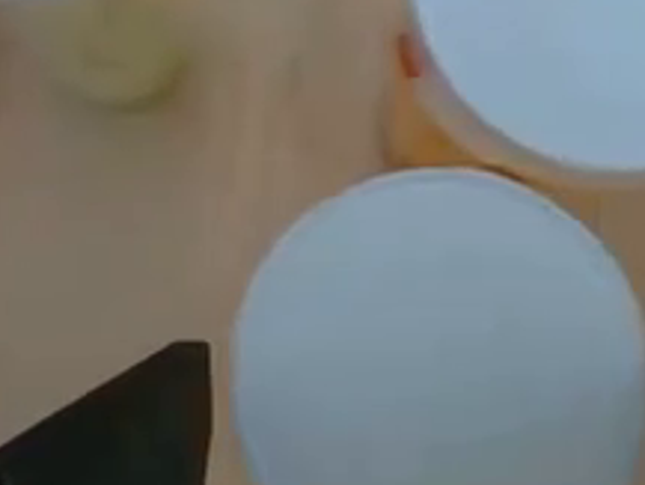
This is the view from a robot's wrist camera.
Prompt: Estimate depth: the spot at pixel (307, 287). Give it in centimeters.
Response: 10.1 centimeters

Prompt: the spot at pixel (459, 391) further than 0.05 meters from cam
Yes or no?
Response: Yes

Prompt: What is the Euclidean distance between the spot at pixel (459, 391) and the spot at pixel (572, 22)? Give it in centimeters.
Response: 4.3 centimeters

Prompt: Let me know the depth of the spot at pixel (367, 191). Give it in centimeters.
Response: 10.2 centimeters

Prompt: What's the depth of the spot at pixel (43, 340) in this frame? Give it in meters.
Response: 0.165 meters

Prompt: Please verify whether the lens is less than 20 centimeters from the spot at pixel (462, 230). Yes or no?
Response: Yes

